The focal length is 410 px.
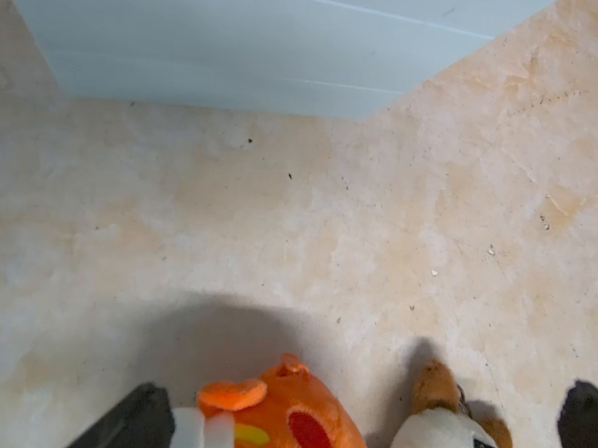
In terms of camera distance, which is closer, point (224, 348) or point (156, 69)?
point (156, 69)

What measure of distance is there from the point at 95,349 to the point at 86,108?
92mm

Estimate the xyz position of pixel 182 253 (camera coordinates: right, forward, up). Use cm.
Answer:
(-4.9, 19.7, -1.1)

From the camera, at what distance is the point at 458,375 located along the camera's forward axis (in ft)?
0.779

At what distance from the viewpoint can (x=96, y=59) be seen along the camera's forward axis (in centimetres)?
14.0

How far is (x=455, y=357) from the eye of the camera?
237 millimetres

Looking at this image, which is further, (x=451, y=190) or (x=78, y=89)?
(x=451, y=190)

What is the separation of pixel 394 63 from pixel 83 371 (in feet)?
0.533

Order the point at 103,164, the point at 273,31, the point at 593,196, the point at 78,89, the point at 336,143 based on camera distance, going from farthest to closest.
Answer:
the point at 593,196, the point at 336,143, the point at 103,164, the point at 78,89, the point at 273,31

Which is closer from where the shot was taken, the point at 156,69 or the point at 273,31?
the point at 273,31

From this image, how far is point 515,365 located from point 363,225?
0.435ft

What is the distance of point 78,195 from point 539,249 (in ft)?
0.864

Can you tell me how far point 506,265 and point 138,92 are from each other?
22.5cm

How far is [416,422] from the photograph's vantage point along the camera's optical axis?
207 millimetres

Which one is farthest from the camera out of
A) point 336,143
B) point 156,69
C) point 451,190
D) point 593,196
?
point 593,196

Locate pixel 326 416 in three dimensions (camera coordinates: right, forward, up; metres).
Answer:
(0.012, 0.170, -0.069)

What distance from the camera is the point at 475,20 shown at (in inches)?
4.20

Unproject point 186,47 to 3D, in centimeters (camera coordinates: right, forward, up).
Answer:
(-3.4, 13.0, 5.1)

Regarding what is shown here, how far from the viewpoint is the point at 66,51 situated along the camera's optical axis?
135mm

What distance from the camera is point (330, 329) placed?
8.49 inches

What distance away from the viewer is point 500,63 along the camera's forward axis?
260 mm

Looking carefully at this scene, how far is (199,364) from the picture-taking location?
198mm
